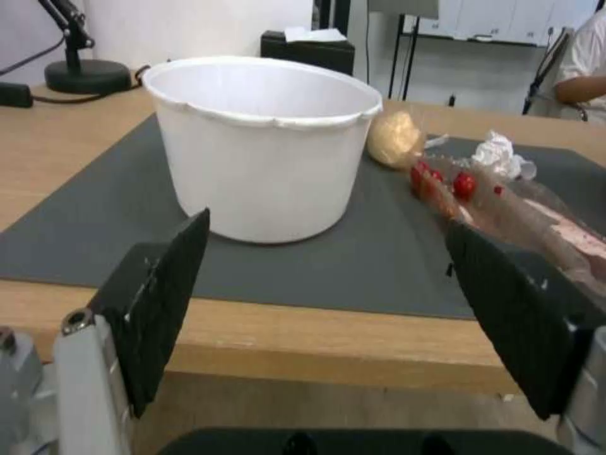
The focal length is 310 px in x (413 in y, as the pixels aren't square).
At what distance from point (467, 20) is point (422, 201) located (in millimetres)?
2829

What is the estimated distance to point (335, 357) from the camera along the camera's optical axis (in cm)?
20.9

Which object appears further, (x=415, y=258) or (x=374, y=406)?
(x=374, y=406)

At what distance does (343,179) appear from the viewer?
282mm

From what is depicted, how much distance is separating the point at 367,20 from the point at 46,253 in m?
2.699

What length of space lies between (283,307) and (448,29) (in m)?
2.950

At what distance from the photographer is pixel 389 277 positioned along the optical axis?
26.6 cm

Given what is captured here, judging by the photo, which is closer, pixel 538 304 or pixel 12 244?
pixel 538 304

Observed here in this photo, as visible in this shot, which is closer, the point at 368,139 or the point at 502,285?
the point at 502,285

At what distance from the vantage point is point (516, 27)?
261.0 cm

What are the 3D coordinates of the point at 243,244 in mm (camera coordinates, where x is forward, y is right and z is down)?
(278, -54, 11)

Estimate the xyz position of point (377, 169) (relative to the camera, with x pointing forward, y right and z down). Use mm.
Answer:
(425, 103, -62)

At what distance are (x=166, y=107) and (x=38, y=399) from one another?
0.194 m

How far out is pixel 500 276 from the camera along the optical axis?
0.089 m

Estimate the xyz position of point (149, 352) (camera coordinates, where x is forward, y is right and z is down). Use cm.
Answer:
(8.4, -4.2, 2.5)

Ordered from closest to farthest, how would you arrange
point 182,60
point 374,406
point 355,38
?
1. point 182,60
2. point 374,406
3. point 355,38

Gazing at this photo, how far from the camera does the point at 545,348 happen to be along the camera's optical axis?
7.6 cm

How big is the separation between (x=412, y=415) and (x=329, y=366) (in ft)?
3.355

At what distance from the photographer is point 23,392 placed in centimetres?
7.0

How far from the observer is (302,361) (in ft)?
0.691

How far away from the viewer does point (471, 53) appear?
2.804m

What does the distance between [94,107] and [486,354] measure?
58.8 cm

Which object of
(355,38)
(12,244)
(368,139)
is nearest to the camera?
(12,244)
